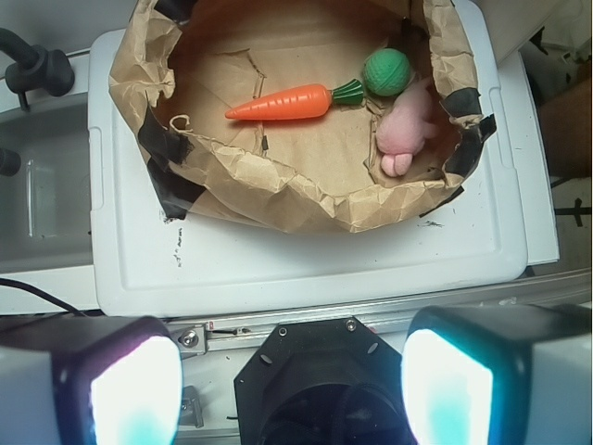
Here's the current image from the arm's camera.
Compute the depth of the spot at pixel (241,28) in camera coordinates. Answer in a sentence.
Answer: The range from the camera to the spot at pixel (241,28) is 28 centimeters.
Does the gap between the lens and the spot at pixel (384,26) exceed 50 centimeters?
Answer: no
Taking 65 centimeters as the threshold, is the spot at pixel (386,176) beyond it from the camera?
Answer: no
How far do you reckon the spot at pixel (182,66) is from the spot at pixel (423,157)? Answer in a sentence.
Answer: The spot at pixel (182,66) and the spot at pixel (423,157) are 24 centimeters apart.
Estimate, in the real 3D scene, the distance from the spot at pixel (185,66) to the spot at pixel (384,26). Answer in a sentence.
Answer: The spot at pixel (384,26) lies at a distance from the spot at pixel (185,66) of about 19 centimeters.
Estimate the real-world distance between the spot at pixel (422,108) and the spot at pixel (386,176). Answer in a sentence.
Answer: distance from the spot at pixel (422,108) to the spot at pixel (386,176) is roughly 6 centimeters
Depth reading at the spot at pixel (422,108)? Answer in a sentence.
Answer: Relative to the camera, the spot at pixel (422,108) sits at a depth of 25 centimeters.
